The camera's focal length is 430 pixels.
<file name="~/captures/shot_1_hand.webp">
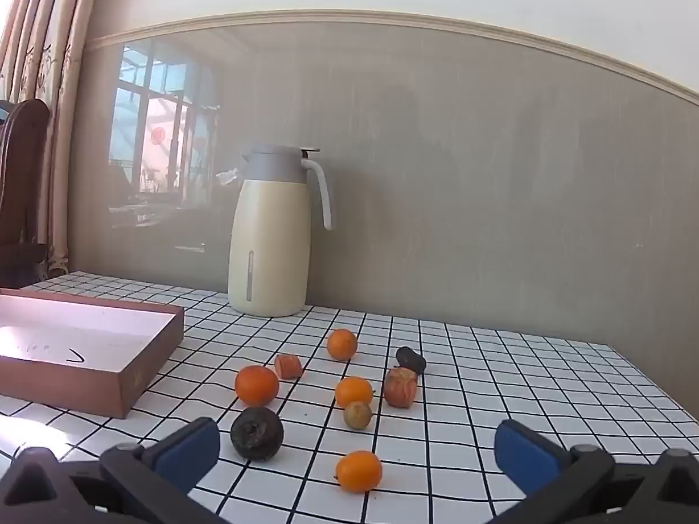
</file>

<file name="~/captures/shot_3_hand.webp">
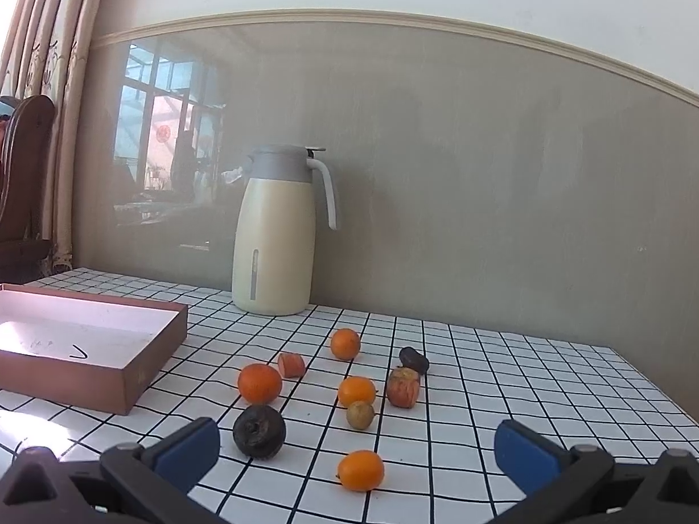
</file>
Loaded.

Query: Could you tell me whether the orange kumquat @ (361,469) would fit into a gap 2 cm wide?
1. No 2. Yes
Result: 1.
